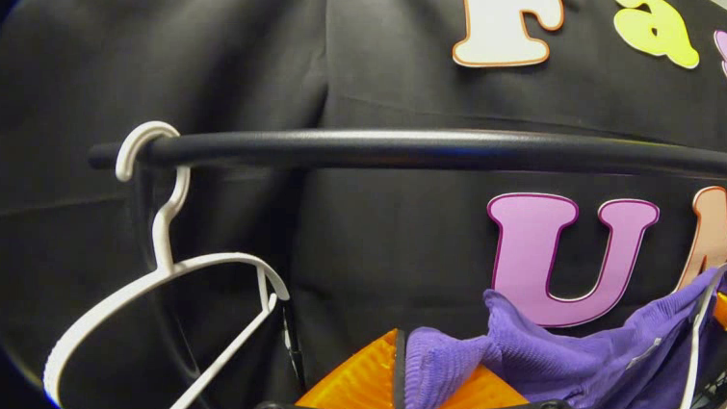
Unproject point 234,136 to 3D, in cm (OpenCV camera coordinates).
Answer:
(-5.4, -3.1, 11.7)

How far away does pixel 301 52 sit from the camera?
1.386ft

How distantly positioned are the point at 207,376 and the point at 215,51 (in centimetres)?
36.3

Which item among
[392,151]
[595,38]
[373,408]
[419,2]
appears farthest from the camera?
[419,2]

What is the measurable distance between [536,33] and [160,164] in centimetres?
56.7

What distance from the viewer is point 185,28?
0.243 meters

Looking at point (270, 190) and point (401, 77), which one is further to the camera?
point (401, 77)

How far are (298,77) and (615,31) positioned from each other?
58.5cm

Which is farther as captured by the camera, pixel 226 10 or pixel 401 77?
pixel 401 77

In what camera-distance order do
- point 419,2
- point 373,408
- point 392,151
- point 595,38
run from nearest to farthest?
point 373,408, point 392,151, point 595,38, point 419,2

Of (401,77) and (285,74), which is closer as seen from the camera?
(285,74)

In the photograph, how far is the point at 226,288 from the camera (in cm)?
37.6

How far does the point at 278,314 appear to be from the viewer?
1.573 feet

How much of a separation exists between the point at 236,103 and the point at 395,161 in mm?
311

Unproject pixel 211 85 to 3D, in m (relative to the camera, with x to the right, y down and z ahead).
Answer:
(-0.180, -0.149, 0.298)

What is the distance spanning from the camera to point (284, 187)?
1.417 feet

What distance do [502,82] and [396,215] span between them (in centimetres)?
30.1

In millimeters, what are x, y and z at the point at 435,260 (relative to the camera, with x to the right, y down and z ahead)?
(111, 100, 464)

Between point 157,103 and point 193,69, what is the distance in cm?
6.3

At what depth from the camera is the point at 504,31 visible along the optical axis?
16.14 inches

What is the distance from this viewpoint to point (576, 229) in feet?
1.354

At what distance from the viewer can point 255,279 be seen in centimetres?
42.3

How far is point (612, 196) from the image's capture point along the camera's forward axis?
0.378m
